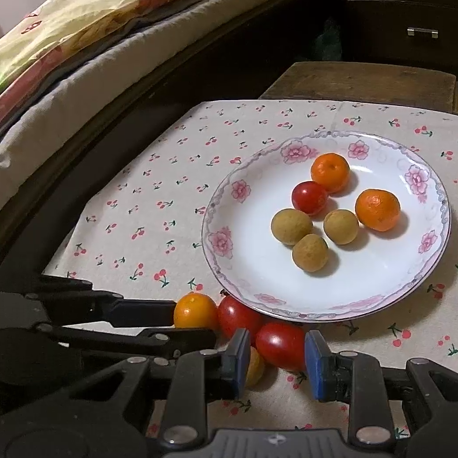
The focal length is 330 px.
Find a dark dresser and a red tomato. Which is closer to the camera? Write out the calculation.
Dark dresser: pixel (428, 11), depth ≈ 65.3 cm
Red tomato: pixel (308, 196), depth ≈ 25.3 cm
Depths: 25.3 < 65.3
Closer: red tomato
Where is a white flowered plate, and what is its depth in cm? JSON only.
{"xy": [365, 275], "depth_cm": 22.5}
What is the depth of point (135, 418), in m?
0.066
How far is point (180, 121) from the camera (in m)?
0.443
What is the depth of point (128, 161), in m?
0.405
